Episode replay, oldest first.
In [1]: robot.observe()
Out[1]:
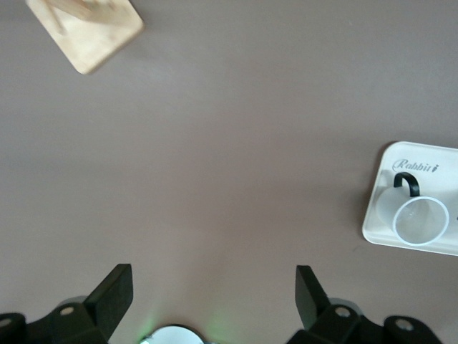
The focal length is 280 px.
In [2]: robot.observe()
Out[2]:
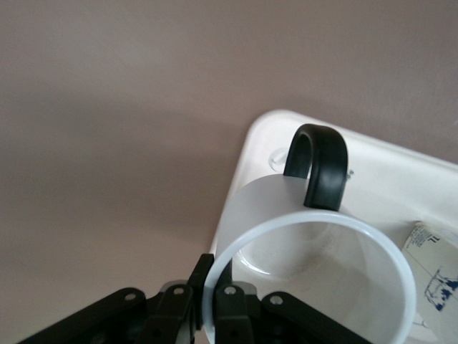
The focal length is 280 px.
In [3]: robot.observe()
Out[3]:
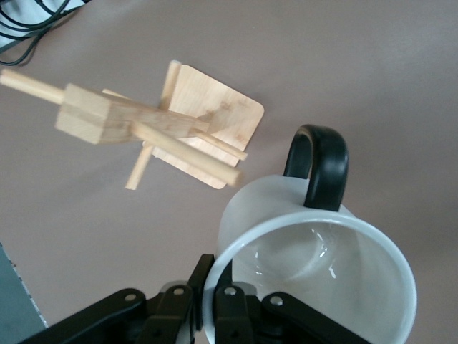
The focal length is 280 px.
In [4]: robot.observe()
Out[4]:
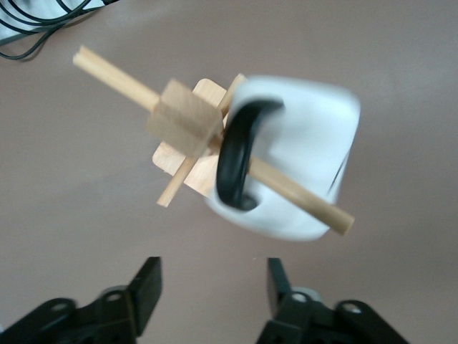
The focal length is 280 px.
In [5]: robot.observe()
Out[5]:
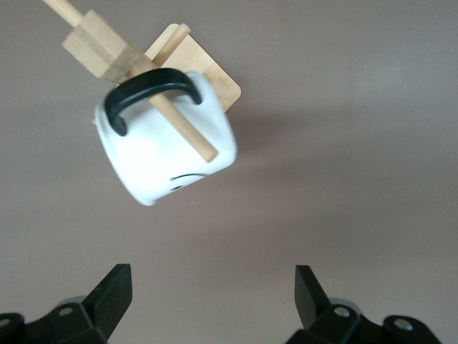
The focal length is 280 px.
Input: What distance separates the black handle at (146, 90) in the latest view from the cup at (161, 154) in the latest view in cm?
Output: around 5.0cm
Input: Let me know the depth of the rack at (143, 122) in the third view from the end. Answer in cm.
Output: around 18.4cm
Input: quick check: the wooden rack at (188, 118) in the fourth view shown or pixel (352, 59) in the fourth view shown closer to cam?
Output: the wooden rack at (188, 118) in the fourth view shown
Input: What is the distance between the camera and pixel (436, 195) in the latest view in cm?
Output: around 54.3cm
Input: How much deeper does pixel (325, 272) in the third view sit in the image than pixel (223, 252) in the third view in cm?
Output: around 6.3cm
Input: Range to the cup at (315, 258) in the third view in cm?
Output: around 18.9cm
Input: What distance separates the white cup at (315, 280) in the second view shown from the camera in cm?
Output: around 18.3cm
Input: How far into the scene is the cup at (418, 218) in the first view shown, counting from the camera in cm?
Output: around 54.9cm
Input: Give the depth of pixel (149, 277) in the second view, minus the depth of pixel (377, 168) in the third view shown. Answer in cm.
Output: -12.8cm
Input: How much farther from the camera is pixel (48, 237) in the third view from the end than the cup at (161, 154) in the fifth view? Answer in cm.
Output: 32.9cm
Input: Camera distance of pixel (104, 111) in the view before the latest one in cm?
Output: around 45.2cm
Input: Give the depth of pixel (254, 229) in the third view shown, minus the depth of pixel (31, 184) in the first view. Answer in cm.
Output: -50.0cm
